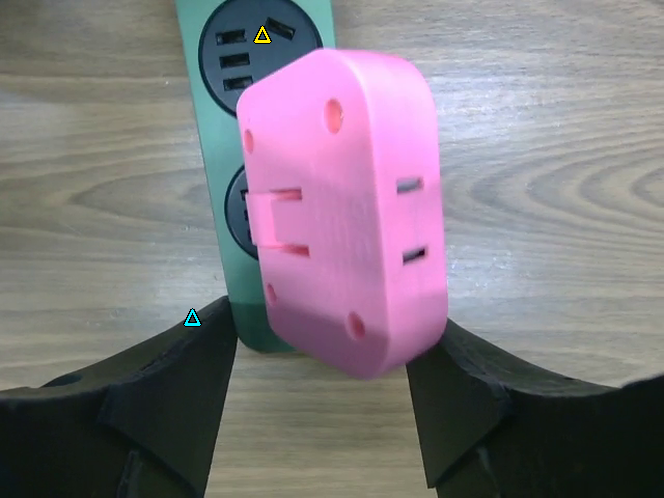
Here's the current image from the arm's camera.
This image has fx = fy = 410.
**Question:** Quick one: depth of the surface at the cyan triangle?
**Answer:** approximately 0.122 meters

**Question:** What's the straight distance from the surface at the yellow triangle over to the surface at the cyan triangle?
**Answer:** approximately 0.085 meters

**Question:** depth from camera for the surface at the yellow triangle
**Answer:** approximately 0.118 meters

